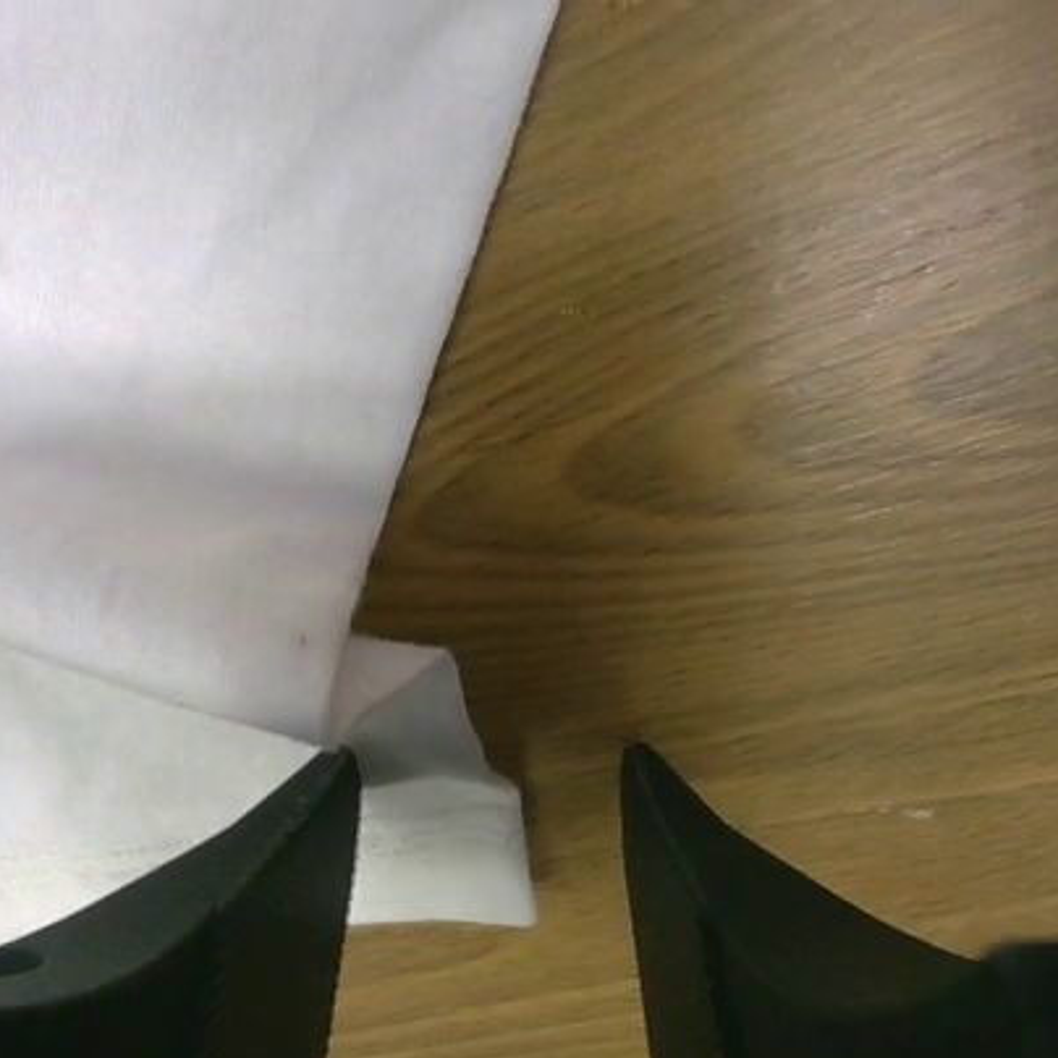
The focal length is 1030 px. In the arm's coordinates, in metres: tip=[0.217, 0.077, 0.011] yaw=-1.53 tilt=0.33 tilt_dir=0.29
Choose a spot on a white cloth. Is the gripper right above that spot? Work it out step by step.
White cloth: at (66, 294)
Spot straight below the gripper: (484, 764)
Gap right in the picture ≈ -0.045 m
Gap up in the picture ≈ 0.067 m
Picture right, in the arm's axes = (cos(yaw), sin(yaw)) = (cos(-1.53), sin(-1.53)) = (0.041, -0.999)
Picture up, in the arm's axes = (-sin(yaw), cos(yaw)) = (0.999, 0.041)
Move = gap right × picture right + gap up × picture up = -0.045 × (0.041, -0.999) + 0.067 × (0.999, 0.041) = (0.065, 0.048) m
Goal = tip + move = (0.217, 0.077) + (0.065, 0.048) = (0.282, 0.125) m
Length of the move = √(0.065² + 0.048²) = 0.081 m
Lined up (within 0.02 m)? 0.081 ≥ 0.02, so no
